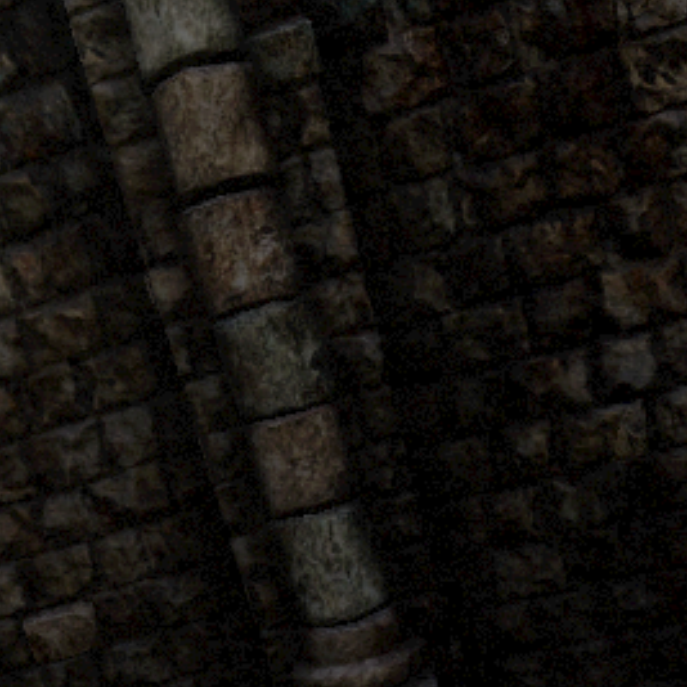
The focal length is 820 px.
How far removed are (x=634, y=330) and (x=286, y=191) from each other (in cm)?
238

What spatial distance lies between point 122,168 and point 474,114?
2179 mm

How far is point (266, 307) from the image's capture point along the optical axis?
5087 millimetres

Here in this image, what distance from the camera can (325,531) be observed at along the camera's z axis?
5140 millimetres

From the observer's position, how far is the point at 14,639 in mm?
5792

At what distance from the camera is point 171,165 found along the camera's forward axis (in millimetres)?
5157

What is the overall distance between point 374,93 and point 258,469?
95.4 inches

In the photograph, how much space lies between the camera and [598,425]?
5631 millimetres

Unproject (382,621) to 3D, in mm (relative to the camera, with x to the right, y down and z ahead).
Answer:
(256, 1840, 5202)

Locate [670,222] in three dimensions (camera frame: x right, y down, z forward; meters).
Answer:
(2.01, -0.67, 5.56)

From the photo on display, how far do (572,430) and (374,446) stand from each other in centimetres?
137

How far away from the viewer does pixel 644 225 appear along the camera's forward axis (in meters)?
5.56

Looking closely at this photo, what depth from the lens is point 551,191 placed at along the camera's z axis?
557cm

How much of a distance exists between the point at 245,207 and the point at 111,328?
1.34m

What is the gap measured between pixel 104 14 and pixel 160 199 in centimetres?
103

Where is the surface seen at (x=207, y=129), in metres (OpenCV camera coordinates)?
(-0.79, -1.14, 4.97)

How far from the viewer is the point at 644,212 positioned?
5557 mm

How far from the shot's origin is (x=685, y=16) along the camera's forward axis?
551 cm
